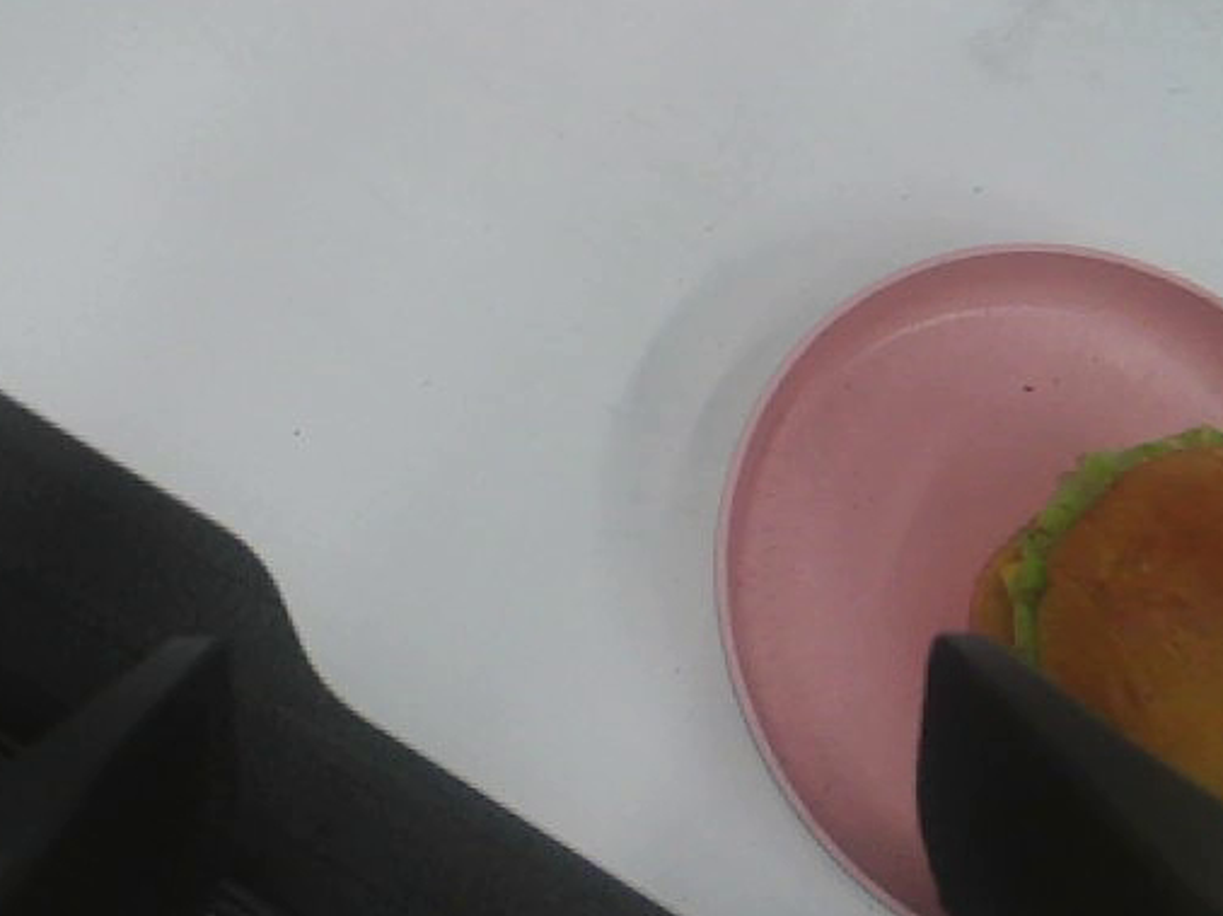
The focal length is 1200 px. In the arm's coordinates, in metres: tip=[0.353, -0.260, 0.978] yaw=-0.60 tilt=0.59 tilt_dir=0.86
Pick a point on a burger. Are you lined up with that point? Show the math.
Burger: at (1180, 639)
Where the gripper would land: (499, 687)
Offset right in the picture ≈ 0.150 m
Offset up in the picture ≈ 0.013 m
Picture right, in the arm's axes = (cos(yaw), sin(yaw)) = (cos(-0.60), sin(-0.60)) = (0.825, -0.565)
Picture up, in the arm's axes = (-sin(yaw), cos(yaw)) = (0.565, 0.825)
Move = offset right × picture right + offset up × picture up = 0.150 × (0.825, -0.565) + 0.013 × (0.565, 0.825) = (0.131, -0.074) m
Target = tip + move = (0.353, -0.260) + (0.131, -0.074) = (0.484, -0.334) m
Length of the move = √(0.131² + (-0.074)²) = 0.150 m
Lined up (within 0.02 m)? 0.150 ≥ 0.02, so no
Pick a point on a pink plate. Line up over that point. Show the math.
Pink plate: at (900, 477)
Where the gripper would land: (499, 687)
Offset right in the picture ≈ 0.122 m
Offset up in the picture ≈ 0.064 m
Picture right, in the arm's axes = (cos(yaw), sin(yaw)) = (cos(-0.60), sin(-0.60)) = (0.825, -0.565)
Picture up, in the arm's axes = (-sin(yaw), cos(yaw)) = (0.565, 0.825)
Move = offset right × picture right + offset up × picture up = 0.122 × (0.825, -0.565) + 0.064 × (0.565, 0.825) = (0.137, -0.016) m
Target = tip + move = (0.353, -0.260) + (0.137, -0.016) = (0.490, -0.276) m
Length of the move = √(0.137² + (-0.016)²) = 0.138 m
Lined up to begin with (within 0.02 m)? 0.138 ≥ 0.02, so no
